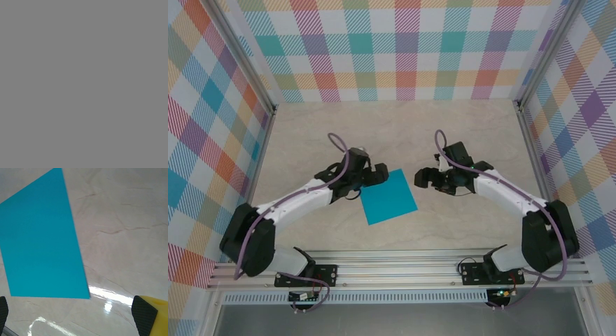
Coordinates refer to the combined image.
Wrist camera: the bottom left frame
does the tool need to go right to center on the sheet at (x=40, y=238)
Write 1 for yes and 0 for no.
0
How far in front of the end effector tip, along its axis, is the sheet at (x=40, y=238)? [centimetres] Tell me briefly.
I'd say 14.9 centimetres.
